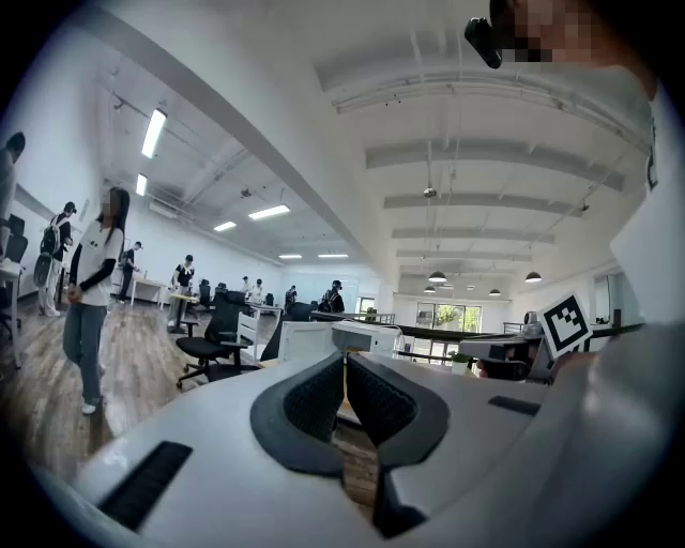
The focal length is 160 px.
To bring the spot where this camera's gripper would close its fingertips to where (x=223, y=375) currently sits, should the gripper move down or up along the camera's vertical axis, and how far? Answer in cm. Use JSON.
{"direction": "down", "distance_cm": 78.7}

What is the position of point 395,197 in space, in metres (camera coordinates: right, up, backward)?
(1.242, 1.886, -3.674)

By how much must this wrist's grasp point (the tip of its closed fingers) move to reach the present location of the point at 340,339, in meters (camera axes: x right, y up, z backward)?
(-0.037, -0.428, -1.023)

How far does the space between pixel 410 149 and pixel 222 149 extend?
3361 millimetres

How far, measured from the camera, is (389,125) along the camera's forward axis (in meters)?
1.867

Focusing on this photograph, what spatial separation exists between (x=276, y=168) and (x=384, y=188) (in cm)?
287.4

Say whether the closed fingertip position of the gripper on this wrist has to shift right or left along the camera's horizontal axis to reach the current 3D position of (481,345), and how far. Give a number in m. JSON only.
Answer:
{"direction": "right", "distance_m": 0.184}

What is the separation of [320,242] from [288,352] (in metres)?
5.910

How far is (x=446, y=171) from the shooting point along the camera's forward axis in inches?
98.05

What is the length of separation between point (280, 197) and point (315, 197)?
290.8 centimetres

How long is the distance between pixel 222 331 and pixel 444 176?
4.454 metres

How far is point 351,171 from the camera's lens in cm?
221.3

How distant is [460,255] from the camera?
5.206 meters

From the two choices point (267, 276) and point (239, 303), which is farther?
point (267, 276)

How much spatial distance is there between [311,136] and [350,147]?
106.7 centimetres

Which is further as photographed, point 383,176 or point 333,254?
point 333,254

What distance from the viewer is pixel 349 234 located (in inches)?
94.47

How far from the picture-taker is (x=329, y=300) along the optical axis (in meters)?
2.841

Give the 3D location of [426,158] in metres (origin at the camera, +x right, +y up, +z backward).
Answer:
(1.334, 1.888, -2.161)

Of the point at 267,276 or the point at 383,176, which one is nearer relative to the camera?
the point at 383,176

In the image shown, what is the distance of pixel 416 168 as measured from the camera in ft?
8.634

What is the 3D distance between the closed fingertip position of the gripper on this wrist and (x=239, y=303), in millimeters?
2220

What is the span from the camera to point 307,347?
2.865ft

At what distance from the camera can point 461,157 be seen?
1912mm

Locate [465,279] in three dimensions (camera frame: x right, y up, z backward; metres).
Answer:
(4.693, -0.231, -5.497)

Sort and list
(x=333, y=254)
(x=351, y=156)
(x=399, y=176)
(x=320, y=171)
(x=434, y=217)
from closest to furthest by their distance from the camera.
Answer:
(x=320, y=171) < (x=351, y=156) < (x=399, y=176) < (x=434, y=217) < (x=333, y=254)

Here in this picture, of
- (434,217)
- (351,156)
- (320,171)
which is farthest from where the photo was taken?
(434,217)
